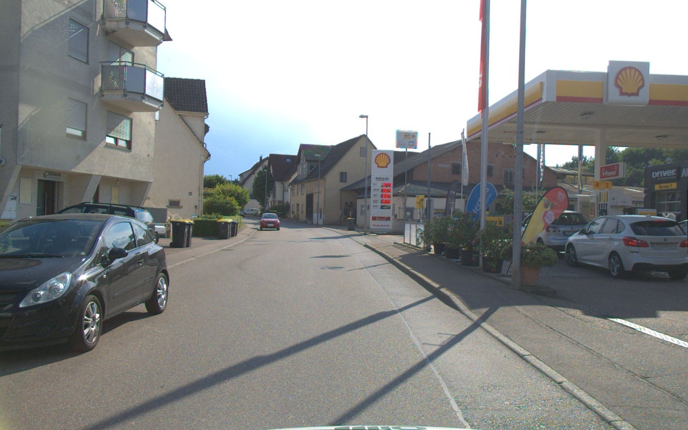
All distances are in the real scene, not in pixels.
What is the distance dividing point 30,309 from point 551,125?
19455 mm

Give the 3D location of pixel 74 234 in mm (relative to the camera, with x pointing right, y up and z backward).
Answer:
(-4216, -342, -8874)

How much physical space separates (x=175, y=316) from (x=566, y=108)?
14746mm

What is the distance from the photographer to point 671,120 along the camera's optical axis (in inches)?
804

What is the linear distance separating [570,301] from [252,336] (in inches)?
235

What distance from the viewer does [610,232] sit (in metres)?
15.4

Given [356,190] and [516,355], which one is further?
[356,190]

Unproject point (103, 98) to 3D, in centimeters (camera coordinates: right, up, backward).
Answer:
(-983, 432, -2308)

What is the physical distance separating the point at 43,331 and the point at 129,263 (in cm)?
188

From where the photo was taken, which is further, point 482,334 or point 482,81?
point 482,81

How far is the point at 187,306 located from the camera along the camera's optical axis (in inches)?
381

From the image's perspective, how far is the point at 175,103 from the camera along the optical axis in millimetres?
38419

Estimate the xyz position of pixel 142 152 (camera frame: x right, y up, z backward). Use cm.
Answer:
(-943, 259, -2639)

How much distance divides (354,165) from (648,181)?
38.3m

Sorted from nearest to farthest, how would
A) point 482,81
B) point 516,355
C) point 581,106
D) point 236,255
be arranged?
point 516,355
point 482,81
point 581,106
point 236,255

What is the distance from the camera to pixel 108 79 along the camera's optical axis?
76.0 feet

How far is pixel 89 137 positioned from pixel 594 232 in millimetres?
18346

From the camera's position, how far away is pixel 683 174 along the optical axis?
36.6m

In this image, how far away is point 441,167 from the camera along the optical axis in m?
62.1

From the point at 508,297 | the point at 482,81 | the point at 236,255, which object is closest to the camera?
the point at 508,297

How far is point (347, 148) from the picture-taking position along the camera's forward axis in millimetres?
73972

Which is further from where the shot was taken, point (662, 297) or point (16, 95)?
point (16, 95)

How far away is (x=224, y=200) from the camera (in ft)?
162
